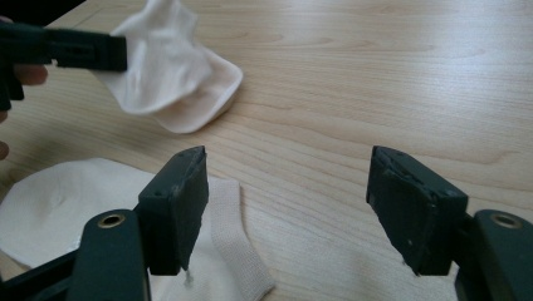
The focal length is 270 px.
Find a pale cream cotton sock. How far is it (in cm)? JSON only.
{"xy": [179, 84], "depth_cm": 19.8}
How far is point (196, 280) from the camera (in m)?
0.142
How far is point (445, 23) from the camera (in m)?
0.234
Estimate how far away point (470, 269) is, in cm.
6.2
